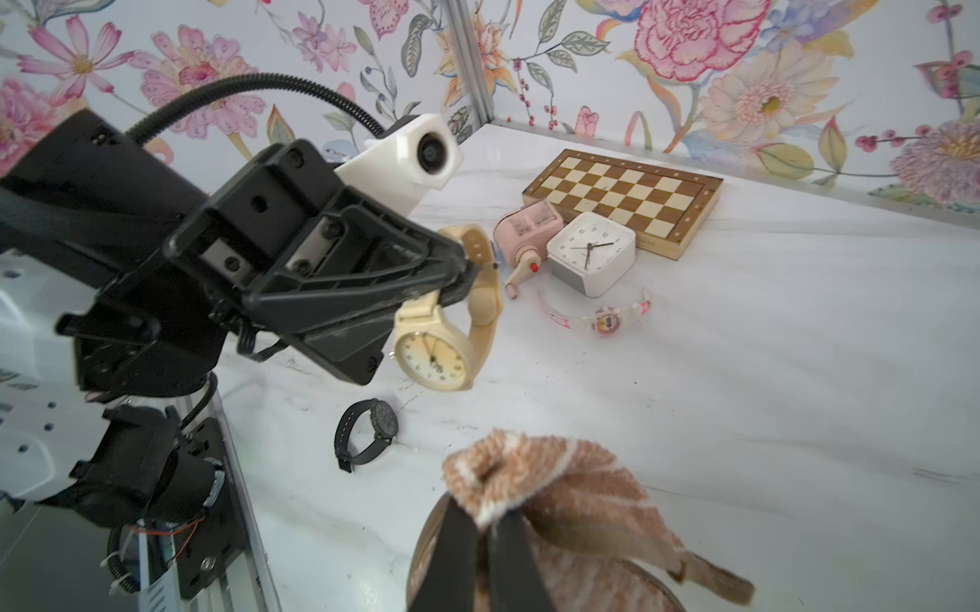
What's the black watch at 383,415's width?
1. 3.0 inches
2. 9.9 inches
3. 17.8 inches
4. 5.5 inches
1.
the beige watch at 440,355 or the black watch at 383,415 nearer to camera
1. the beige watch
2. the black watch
1.
